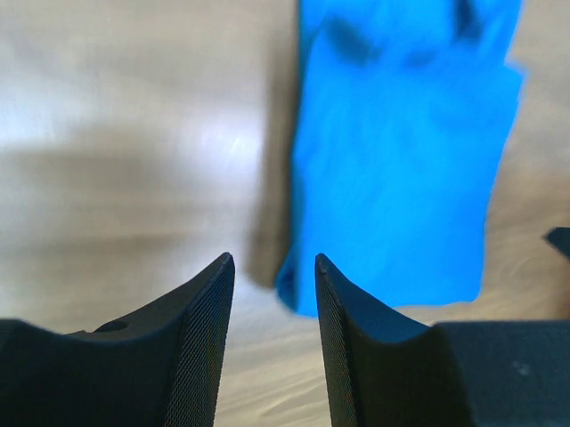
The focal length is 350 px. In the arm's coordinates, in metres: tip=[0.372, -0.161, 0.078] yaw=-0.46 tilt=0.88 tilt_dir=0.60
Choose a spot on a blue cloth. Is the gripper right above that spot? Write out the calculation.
Blue cloth: at (411, 91)
Spot straight below the gripper: (219, 236)
Gap right in the picture ≈ 0.135 m
Gap up in the picture ≈ 0.094 m
Picture right, in the arm's axes = (cos(yaw), sin(yaw)) = (cos(-0.46), sin(-0.46)) = (0.896, -0.444)
Picture up, in the arm's axes = (-sin(yaw), cos(yaw)) = (0.444, 0.896)
Move = gap right · picture right + gap up · picture up = 0.135 · (0.896, -0.444) + 0.094 · (0.444, 0.896) = (0.163, 0.024) m
New position = tip + move = (0.372, -0.161) + (0.163, 0.024) = (0.535, -0.137) m
Distance to move = √(0.163² + 0.024²) = 0.165 m
Lined up (within 0.02 m)? 0.165 ≥ 0.02, so no
